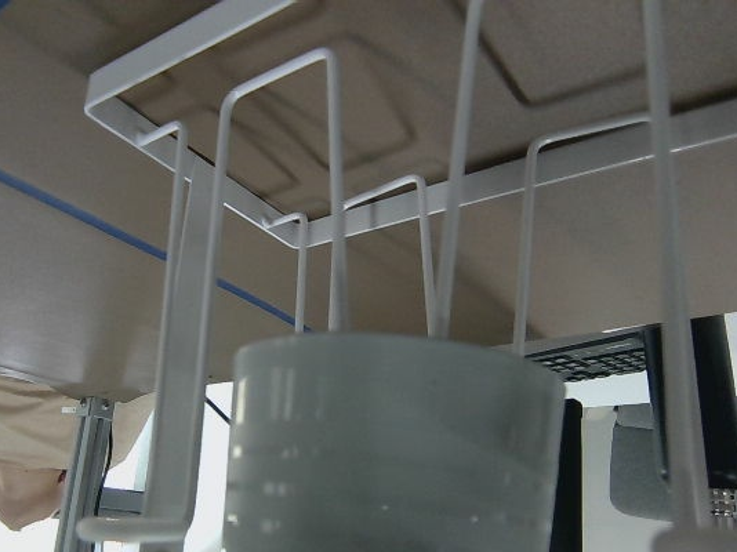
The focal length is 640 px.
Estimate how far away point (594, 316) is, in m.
0.423
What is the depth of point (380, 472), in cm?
10.7
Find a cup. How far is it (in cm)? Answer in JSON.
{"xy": [394, 512], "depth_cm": 10.6}
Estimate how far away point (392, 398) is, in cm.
10.8
